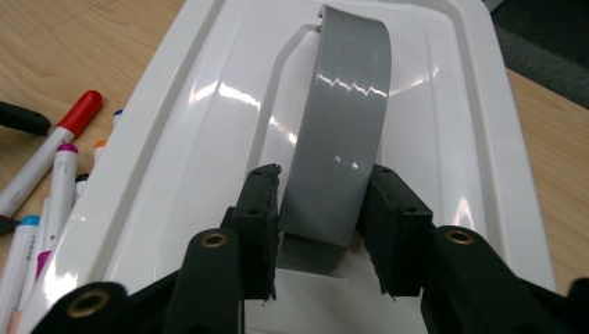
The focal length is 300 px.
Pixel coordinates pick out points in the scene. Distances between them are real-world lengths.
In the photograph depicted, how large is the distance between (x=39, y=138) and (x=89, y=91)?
0.200ft

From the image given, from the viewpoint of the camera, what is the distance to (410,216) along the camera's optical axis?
0.237 feet

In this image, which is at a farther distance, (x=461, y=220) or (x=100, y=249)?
(x=461, y=220)

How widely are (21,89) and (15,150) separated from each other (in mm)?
74

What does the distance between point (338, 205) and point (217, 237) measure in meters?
0.042

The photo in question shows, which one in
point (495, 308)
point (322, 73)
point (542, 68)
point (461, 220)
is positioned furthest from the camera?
point (542, 68)

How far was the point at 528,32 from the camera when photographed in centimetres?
136.1

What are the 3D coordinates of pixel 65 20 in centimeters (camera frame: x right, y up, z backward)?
(-26.4, 17.0, -34.7)

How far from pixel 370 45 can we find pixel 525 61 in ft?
5.125

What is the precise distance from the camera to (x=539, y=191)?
0.268 metres

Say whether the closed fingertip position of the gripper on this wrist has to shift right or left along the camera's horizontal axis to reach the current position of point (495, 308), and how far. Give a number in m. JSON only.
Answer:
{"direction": "right", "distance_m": 0.024}

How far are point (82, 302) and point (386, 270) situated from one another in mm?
67

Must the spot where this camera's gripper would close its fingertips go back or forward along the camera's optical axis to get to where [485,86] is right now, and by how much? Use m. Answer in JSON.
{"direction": "forward", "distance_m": 0.075}

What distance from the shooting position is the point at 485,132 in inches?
6.87

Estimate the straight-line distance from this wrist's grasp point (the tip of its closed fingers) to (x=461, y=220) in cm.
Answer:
9.6

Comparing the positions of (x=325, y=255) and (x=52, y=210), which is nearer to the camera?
(x=325, y=255)

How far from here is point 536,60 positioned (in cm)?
127.9

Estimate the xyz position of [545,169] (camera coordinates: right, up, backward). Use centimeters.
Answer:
(23.4, -0.2, -27.9)

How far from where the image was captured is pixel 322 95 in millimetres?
96

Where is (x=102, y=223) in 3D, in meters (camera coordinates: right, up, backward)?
(-0.084, -0.025, -0.131)

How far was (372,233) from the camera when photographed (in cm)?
8.9

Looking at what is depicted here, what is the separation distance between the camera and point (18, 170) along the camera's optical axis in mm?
257

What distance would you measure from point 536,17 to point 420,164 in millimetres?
1787

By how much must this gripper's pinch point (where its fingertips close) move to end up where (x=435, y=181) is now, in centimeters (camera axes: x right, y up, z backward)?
(7.1, -0.2, -5.8)

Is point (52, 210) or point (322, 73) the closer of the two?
point (322, 73)

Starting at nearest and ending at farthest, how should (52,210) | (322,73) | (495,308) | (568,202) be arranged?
1. (495,308)
2. (322,73)
3. (52,210)
4. (568,202)

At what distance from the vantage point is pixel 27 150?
267 mm
